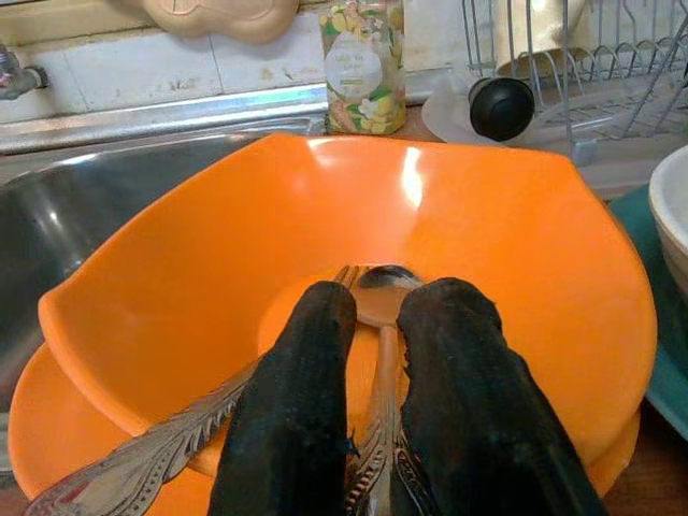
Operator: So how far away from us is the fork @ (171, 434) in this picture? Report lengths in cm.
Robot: About 9.3 centimetres.
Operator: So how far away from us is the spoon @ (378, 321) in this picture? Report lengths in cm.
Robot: About 17.8 centimetres.
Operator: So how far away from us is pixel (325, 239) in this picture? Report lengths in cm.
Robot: About 23.1 centimetres.
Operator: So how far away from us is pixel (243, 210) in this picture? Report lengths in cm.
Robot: About 21.9 centimetres.
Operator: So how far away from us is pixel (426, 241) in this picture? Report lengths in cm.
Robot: About 22.0 centimetres.
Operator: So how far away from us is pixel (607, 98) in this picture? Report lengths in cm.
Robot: About 39.0 centimetres.
